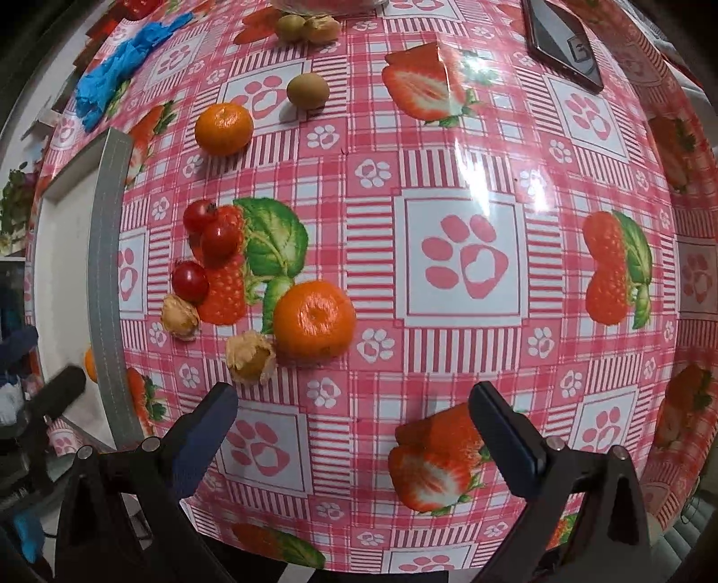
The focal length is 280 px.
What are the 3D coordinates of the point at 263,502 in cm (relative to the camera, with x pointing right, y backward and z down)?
(-6.8, -16.4, 15.0)

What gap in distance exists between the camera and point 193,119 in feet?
0.513

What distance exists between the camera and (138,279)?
0.170m

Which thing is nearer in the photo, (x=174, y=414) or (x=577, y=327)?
(x=577, y=327)

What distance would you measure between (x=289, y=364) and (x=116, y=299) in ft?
0.569

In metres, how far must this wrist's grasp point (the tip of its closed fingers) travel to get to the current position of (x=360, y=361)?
0.019

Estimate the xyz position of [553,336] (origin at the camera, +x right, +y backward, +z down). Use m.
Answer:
(0.117, -0.129, 0.017)

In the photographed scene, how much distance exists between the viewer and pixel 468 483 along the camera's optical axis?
140 millimetres

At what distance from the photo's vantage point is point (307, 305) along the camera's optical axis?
0.402ft

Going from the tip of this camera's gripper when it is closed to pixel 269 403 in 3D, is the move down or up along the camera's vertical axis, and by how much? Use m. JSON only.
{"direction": "down", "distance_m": 0.023}

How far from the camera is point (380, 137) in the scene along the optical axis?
5.42 inches

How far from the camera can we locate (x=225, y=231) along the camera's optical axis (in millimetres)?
144

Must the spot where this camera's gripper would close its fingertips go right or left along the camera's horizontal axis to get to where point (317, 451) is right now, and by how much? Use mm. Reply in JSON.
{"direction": "left", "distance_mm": 23}

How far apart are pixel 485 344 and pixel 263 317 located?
0.411 feet

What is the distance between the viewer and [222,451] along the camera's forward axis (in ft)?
0.548

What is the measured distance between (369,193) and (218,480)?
0.771 feet

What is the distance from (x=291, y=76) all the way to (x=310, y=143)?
0.069 metres

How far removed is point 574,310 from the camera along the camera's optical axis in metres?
0.126

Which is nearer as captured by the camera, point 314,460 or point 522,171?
point 522,171

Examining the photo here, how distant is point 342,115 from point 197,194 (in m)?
0.110

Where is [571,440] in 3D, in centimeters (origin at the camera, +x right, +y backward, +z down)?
(15.2, -12.8, 9.3)

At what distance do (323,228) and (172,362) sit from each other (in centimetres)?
14.4

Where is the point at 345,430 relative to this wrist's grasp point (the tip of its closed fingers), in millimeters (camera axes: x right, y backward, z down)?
(-5, -22, 37)

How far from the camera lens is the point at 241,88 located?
0.149m
